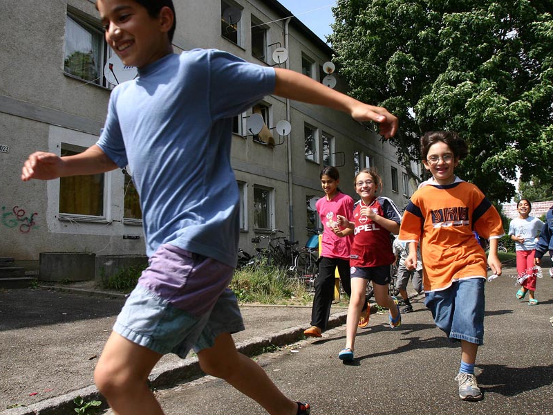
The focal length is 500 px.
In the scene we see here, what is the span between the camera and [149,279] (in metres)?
1.72

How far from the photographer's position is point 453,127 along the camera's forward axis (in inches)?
686

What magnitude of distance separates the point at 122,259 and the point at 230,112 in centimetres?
842

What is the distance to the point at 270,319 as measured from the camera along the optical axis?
22.0 feet

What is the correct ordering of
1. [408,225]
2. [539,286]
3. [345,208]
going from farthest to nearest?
[539,286]
[345,208]
[408,225]

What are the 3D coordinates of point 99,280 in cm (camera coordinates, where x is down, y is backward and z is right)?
(139, -954, -338)

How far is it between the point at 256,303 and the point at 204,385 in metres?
4.40

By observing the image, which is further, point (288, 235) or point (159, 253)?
point (288, 235)

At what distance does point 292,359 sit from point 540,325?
134 inches

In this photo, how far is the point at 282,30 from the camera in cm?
2124

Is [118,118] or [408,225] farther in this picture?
[408,225]

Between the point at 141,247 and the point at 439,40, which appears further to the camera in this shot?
the point at 439,40

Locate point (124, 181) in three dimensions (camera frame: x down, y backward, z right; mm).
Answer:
(-673, -12968, -3959)

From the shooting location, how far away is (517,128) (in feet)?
53.7

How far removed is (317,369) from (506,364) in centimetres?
163

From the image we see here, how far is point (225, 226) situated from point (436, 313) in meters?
2.62

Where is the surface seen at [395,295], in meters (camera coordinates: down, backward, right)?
(1.67, -9.45, 2.24)

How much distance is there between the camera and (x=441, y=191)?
3996mm

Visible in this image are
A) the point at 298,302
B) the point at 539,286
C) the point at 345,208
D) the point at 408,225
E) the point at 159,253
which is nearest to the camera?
the point at 159,253

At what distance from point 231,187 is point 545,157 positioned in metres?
17.3

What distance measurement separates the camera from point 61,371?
399cm

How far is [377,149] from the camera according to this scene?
30604mm

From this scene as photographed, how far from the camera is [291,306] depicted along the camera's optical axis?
26.3ft
